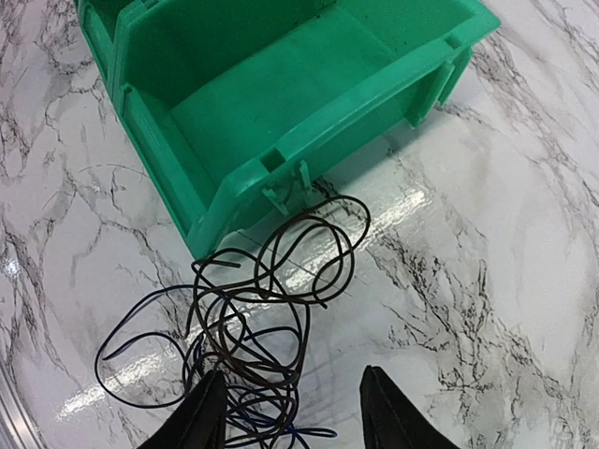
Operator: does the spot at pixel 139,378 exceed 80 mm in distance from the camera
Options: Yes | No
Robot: Yes
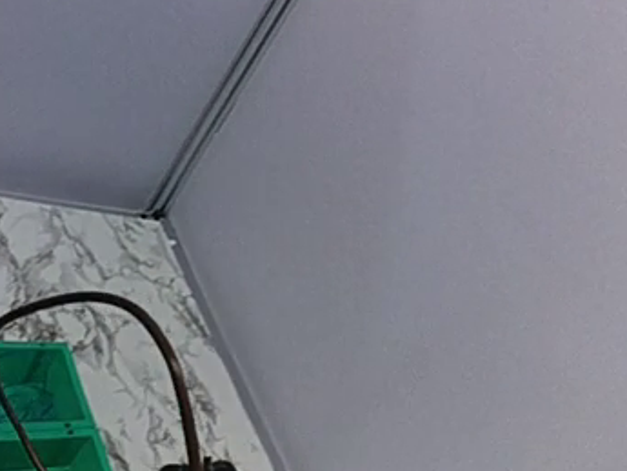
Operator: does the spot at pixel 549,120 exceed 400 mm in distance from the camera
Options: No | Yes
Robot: Yes
